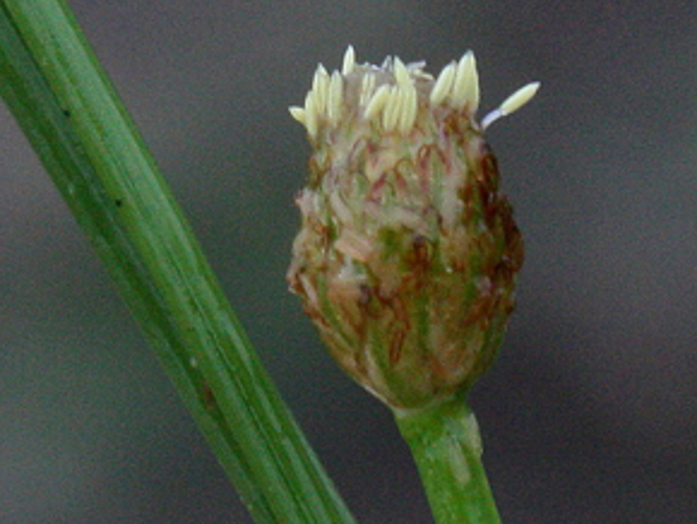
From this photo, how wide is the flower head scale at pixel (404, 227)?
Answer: 0.7 centimeters
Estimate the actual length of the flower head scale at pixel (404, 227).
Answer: 1.2 centimeters
